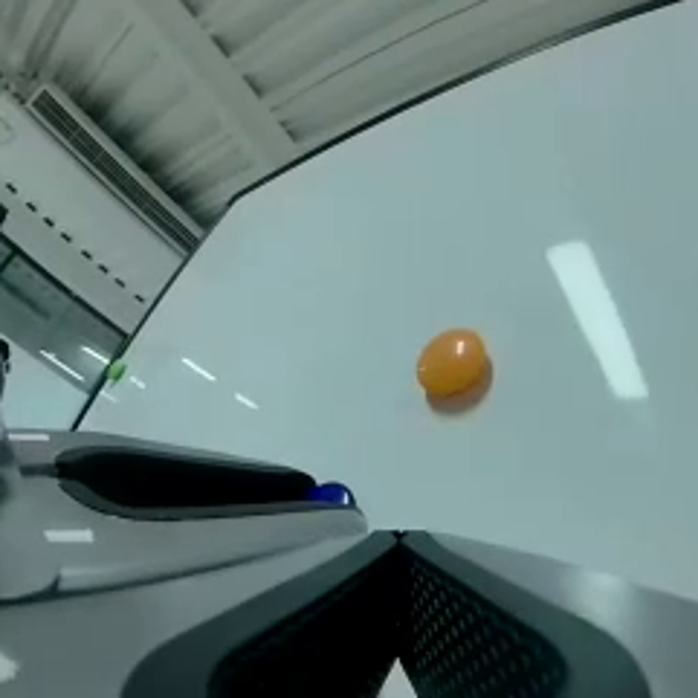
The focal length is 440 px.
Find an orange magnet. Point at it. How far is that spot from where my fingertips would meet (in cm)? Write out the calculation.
Where the fingertips would meet: pixel (379, 529), depth: about 10.7 cm
Orange magnet: pixel (450, 366), depth: about 16.2 cm
Ahead = object depth - fingertip depth = 16.2 - 10.7 = 5.5 cm
Right of the fingertips: about 2.3 cm
Down from the fingertips: about -3.7 cm
Distance = sqrt(ahead^2 + right^2 + down^2) = sqrt(5.5^2 + 2.3^2 + (-3.7)^2) = 7.0 cm
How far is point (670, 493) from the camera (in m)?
0.103
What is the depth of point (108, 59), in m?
1.775
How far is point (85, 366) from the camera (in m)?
3.915
